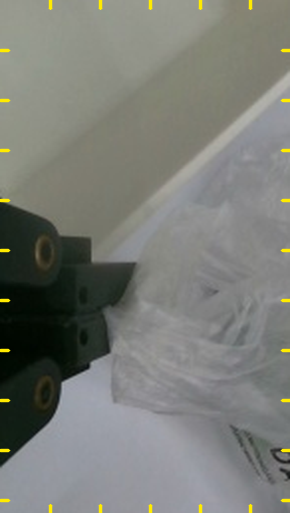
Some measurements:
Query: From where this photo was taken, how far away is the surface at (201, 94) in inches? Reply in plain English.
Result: Along the camera's viewing axis, the surface at (201, 94) is 6.3 inches out.
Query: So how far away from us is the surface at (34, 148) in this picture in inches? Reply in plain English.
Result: Measured from the camera, the surface at (34, 148) is 7.1 inches away.
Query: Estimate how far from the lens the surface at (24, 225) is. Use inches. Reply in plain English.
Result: Looking through the camera, the surface at (24, 225) is about 2.7 inches away.
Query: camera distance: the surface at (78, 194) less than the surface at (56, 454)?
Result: yes
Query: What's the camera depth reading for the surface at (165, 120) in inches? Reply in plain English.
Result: The z-distance from the camera to the surface at (165, 120) is 6.3 inches.
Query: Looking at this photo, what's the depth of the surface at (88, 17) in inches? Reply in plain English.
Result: From where the picture was taken, the surface at (88, 17) is about 7.0 inches away.
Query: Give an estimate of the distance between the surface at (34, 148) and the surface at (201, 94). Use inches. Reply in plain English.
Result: Measured point to point, the surface at (34, 148) and the surface at (201, 94) are 2.8 inches apart.
